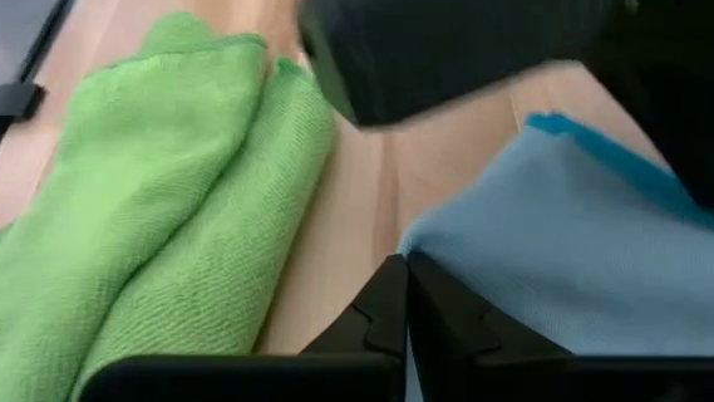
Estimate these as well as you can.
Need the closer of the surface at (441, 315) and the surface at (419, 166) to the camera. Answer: The surface at (441, 315)
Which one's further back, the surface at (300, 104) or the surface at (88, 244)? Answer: The surface at (300, 104)
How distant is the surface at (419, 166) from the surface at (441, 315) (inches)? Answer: 3.7 in
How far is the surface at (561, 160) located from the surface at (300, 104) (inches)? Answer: 4.1 in
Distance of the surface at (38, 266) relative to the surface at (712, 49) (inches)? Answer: 7.8 in
